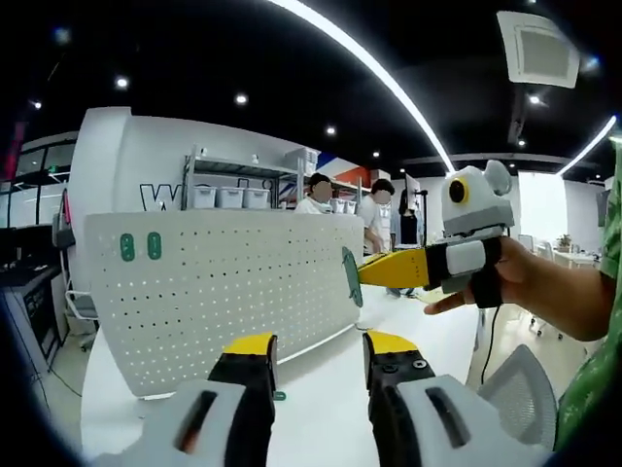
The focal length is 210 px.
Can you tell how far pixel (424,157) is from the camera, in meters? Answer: 4.546
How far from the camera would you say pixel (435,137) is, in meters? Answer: 2.726
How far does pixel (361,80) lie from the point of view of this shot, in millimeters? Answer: 2101
